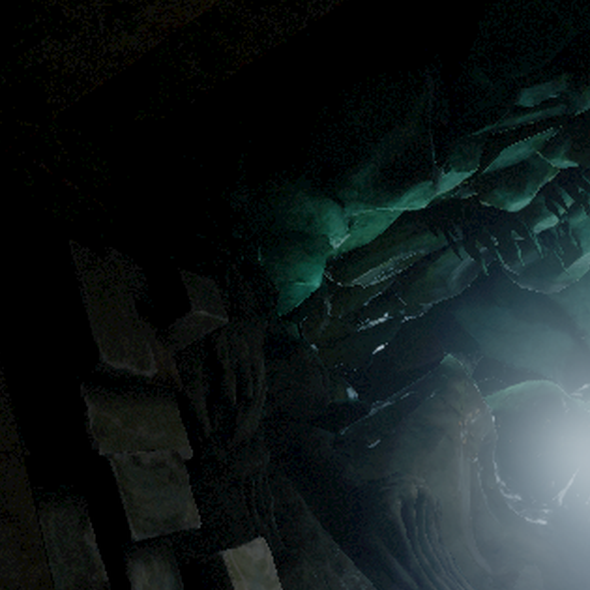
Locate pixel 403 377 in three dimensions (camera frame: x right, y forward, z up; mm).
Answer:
(1984, 10504, -1461)

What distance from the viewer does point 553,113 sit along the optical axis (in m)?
13.8

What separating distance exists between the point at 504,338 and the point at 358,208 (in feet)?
49.3

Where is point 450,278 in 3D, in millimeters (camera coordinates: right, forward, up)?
(6060, 22446, 664)

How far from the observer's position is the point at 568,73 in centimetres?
1187

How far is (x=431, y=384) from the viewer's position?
10160mm

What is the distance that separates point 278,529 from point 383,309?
18.2 m

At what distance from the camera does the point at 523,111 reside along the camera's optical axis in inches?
531

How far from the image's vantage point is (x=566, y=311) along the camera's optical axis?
2468 cm

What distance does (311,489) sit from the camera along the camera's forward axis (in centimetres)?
807

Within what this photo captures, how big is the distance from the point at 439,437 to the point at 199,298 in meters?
6.70

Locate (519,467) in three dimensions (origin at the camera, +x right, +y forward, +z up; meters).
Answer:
(4.85, 12.30, -3.68)

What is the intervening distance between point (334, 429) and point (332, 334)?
1474cm

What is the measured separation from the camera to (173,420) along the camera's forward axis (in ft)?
9.96

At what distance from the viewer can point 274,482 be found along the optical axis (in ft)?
20.9

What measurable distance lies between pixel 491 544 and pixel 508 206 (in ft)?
32.4

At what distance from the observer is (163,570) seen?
2471 mm
